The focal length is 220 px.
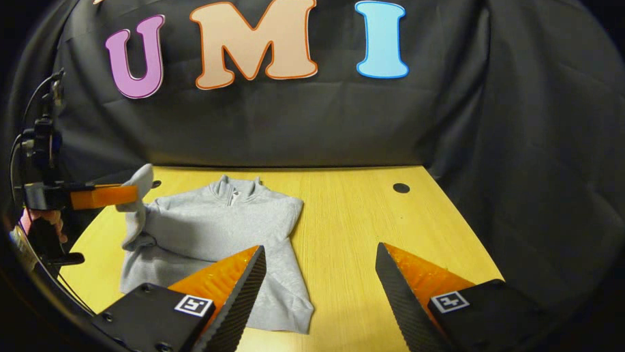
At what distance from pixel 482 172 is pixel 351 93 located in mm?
711

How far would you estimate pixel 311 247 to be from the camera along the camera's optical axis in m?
0.43

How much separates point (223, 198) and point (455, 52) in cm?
95.6

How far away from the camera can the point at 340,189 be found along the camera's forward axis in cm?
62.4

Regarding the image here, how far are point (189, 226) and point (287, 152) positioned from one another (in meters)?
0.40

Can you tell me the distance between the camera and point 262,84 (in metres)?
0.56

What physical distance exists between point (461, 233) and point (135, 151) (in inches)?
44.03

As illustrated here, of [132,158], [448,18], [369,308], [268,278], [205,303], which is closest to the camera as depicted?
[205,303]

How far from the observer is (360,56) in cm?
55.1

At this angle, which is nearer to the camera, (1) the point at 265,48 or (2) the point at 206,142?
(1) the point at 265,48

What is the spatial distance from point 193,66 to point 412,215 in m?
0.78

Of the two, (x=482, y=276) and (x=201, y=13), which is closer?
(x=482, y=276)

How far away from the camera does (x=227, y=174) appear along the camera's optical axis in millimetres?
702

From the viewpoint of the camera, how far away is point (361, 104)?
63.0 centimetres

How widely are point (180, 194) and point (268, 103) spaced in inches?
16.10

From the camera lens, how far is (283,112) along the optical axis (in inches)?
24.43

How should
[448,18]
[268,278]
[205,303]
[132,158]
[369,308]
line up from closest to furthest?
[205,303] → [369,308] → [268,278] → [448,18] → [132,158]

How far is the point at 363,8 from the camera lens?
0.46m

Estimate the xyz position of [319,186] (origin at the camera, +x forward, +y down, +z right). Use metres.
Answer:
(0.642, 0.036, 0.022)

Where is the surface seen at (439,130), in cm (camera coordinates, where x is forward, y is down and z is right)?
(72.3, -19.0, 49.0)

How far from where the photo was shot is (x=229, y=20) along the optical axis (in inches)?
16.70

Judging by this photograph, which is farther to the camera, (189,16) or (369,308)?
(189,16)

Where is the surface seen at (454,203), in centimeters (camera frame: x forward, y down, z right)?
(94.5, 17.5, 72.0)
